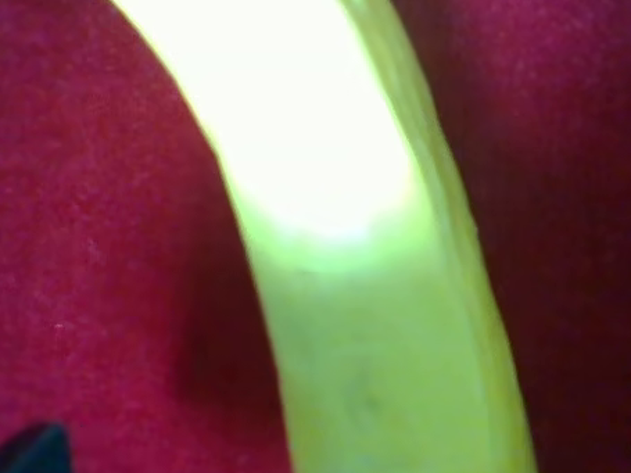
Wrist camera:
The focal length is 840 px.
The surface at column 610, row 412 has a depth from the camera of 4.4 in.
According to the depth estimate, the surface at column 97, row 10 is 5.2 in from the camera.
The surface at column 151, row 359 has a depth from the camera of 5.2 in.
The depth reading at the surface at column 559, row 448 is 4.5 in.
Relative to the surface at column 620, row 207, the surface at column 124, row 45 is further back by 0.8 in.
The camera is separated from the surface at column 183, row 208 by 5.1 in.
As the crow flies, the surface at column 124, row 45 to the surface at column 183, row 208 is 1.1 in.
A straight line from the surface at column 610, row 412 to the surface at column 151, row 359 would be 2.7 in long.
